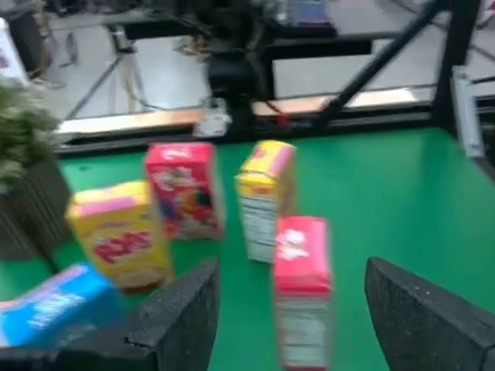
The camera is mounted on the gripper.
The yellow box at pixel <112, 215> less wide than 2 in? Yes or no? no
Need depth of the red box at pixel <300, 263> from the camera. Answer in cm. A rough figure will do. roughly 27 cm
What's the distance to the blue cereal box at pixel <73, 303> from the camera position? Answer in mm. roughly 259 mm
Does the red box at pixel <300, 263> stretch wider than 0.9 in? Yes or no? yes
